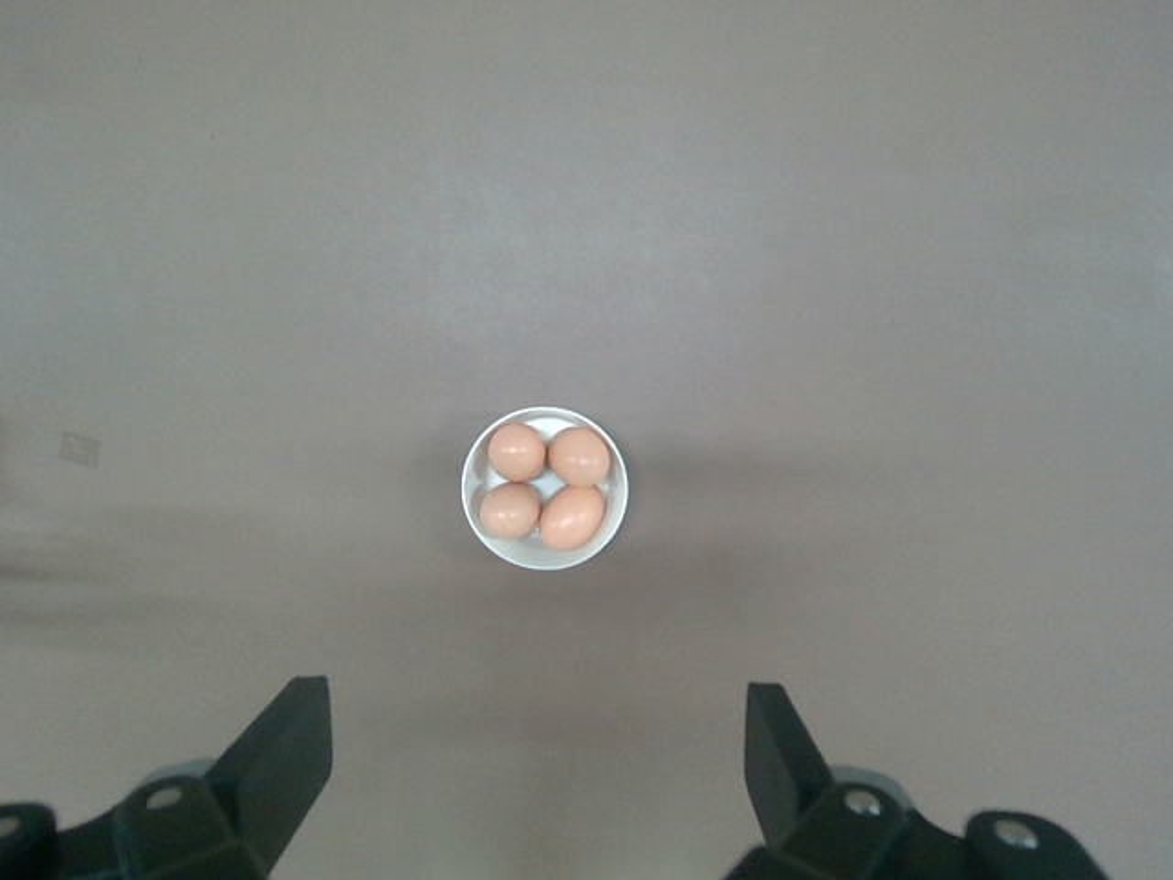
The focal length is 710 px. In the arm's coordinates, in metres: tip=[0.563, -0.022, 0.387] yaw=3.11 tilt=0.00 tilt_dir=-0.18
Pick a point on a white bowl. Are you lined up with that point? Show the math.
White bowl: pixel (526, 550)
Spot straight below the gripper: (573, 472)
Offset right in the picture ≈ -0.035 m
Offset up in the picture ≈ -0.059 m
Picture right, in the arm's axes = (cos(yaw), sin(yaw)) = (cos(3.11), sin(3.11)) = (-1.000, 0.032)
Picture up, in the arm's axes = (-sin(yaw), cos(yaw)) = (-0.032, -1.000)
Move = offset right × picture right + offset up × picture up = -0.035 × (-1.000, 0.032) + (-0.059) × (-0.032, -1.000) = (0.037, 0.058) m
Goal = tip + move = (0.563, -0.022) + (0.037, 0.058) = (0.600, 0.036) m
Distance to move = √(0.037² + 0.058²) = 0.069 m
Lined up (within 0.02 m)? 0.069 ≥ 0.02, so no
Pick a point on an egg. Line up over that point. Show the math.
Egg: pixel (580, 457)
Spot straight below the gripper: (573, 472)
Offset right in the picture ≈ 0.005 m
Offset up in the picture ≈ 0.011 m
Picture right, in the arm's axes = (cos(yaw), sin(yaw)) = (cos(3.11), sin(3.11)) = (-1.000, 0.032)
Picture up, in the arm's axes = (-sin(yaw), cos(yaw)) = (-0.032, -1.000)
Move = offset right × picture right + offset up × picture up = 0.005 × (-1.000, 0.032) + 0.011 × (-0.032, -1.000) = (-0.005, -0.011) m
Goal = tip + move = (0.563, -0.022) + (-0.005, -0.011) = (0.558, -0.033) m
Distance to move = √((-0.005)² + (-0.011)²) = 0.012 m
Lined up before the move (within 0.02 m)? 0.012 < 0.02, so yes
